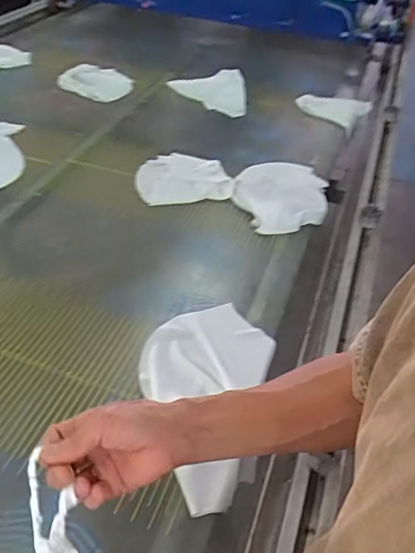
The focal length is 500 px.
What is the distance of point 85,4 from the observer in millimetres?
2048

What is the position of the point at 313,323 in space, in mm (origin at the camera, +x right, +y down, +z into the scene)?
(160, 72, 763)

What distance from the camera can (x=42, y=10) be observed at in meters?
2.012

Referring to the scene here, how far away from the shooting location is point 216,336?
0.721 metres

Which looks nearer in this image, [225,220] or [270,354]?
[270,354]

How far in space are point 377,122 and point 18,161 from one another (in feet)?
3.053

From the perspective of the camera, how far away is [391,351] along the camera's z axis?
1.026 feet

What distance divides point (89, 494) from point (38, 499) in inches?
2.01

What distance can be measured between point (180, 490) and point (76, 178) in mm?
693

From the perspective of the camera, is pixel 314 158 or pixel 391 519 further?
pixel 314 158

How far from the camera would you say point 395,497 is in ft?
0.804

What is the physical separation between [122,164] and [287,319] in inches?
21.52

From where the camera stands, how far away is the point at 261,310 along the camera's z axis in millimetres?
782

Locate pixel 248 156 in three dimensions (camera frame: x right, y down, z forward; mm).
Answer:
(92, -272, 1145)

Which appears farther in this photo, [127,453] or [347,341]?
[347,341]

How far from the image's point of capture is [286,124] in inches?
53.24

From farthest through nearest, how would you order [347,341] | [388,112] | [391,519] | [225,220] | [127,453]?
[388,112]
[225,220]
[347,341]
[127,453]
[391,519]

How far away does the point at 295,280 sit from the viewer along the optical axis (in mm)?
838

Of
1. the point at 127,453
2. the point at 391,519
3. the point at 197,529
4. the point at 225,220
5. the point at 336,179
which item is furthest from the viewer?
the point at 336,179

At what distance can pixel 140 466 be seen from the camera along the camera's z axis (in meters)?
0.428

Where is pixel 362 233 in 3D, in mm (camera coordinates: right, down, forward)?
(282, -78, 918)

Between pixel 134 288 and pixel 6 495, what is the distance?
35.3 cm

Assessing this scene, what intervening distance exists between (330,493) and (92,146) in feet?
2.921
